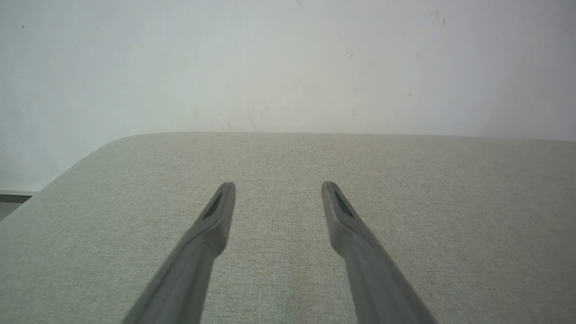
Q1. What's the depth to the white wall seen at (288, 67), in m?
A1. Roughly 0.506 meters from the viewpoint.

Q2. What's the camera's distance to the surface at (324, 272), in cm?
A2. The depth is 18.4 centimeters.

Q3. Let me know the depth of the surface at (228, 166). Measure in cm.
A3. 31.9 centimeters or so.

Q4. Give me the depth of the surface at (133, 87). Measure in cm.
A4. 55.4 centimeters or so.

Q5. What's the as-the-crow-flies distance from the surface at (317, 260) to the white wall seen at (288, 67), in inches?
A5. Looks like 17.6 inches.

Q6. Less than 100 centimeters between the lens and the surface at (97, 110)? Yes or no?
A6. Yes

